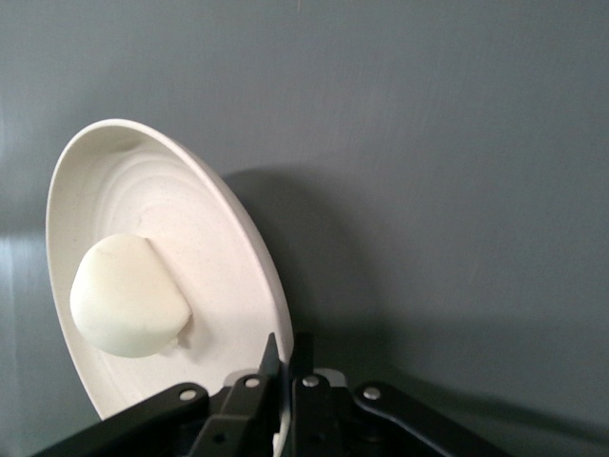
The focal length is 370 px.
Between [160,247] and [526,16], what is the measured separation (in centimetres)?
19.2

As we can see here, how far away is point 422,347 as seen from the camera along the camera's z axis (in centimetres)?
15.2

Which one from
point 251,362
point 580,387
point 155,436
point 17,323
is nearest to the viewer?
point 155,436

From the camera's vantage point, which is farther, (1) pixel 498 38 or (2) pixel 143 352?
(2) pixel 143 352

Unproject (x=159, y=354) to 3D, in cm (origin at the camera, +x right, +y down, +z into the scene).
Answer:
(-8.7, 7.3, 21.5)

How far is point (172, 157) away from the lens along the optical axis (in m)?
0.179

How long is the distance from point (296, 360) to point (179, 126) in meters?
0.180

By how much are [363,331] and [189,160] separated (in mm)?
106

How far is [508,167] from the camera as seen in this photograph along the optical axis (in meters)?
0.131

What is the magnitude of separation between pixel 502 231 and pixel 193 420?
0.121 metres

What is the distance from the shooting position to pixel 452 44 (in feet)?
0.463

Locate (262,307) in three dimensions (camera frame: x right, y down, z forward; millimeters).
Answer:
(-20, 35, 166)

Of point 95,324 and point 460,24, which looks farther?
point 95,324

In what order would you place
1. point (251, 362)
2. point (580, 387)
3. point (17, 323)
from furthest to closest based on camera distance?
point (17, 323) > point (251, 362) > point (580, 387)

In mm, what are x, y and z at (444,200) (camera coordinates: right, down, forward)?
(54, -12, 145)

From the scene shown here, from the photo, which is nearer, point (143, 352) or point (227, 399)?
point (227, 399)

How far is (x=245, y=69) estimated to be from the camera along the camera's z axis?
0.680 feet

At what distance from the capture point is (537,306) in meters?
0.128

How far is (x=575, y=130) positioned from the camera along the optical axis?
0.119 m

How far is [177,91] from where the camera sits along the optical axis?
24.5 cm

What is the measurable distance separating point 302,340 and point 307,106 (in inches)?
4.39

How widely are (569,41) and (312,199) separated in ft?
0.376

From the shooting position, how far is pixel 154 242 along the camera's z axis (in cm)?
20.2
